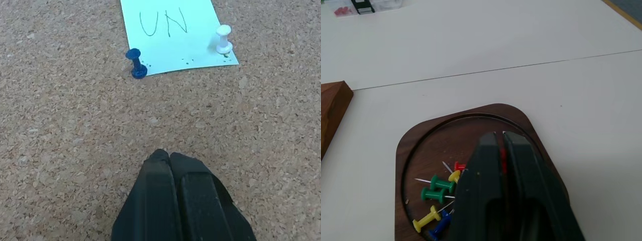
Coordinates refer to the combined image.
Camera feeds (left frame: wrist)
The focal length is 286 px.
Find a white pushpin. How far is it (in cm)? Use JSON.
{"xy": [223, 38], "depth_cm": 13.3}
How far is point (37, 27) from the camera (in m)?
0.153
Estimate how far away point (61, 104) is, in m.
0.124
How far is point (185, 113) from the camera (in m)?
0.121
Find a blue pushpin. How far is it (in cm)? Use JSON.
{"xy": [138, 66], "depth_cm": 12.9}
